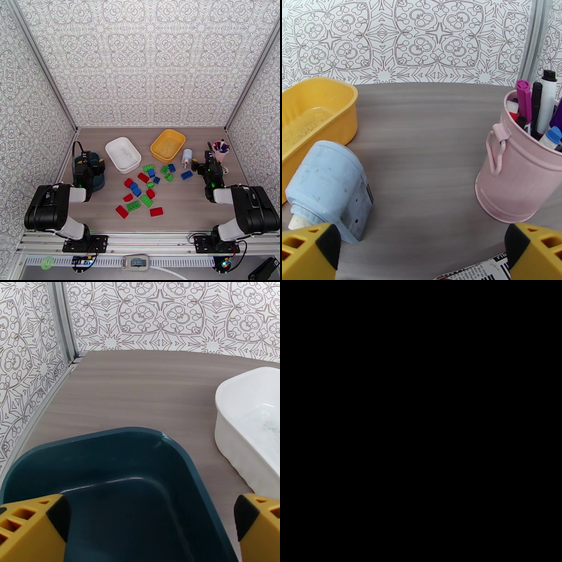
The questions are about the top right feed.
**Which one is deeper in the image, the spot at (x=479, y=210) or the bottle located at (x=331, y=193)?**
The spot at (x=479, y=210)

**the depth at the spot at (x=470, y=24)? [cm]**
About 35.8 centimeters

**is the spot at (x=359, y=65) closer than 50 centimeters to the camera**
Yes

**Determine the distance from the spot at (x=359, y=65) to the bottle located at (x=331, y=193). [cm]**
About 35.3 centimeters

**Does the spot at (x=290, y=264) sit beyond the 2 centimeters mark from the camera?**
Yes

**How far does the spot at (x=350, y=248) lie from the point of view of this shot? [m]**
About 0.160 meters

